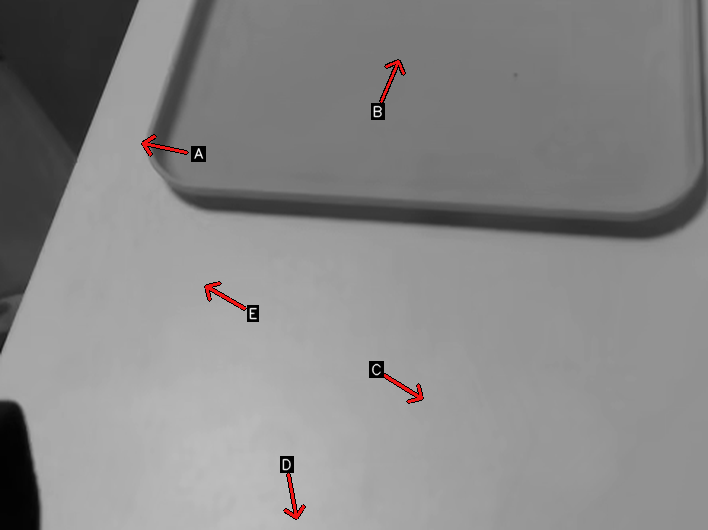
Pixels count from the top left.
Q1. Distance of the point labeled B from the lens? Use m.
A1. 0.283

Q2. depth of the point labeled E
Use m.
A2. 0.265

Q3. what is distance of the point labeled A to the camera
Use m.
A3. 0.295

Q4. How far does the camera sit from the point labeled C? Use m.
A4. 0.238

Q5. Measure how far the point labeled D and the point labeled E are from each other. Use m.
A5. 0.086

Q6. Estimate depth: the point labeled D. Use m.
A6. 0.229

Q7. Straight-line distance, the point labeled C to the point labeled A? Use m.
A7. 0.155

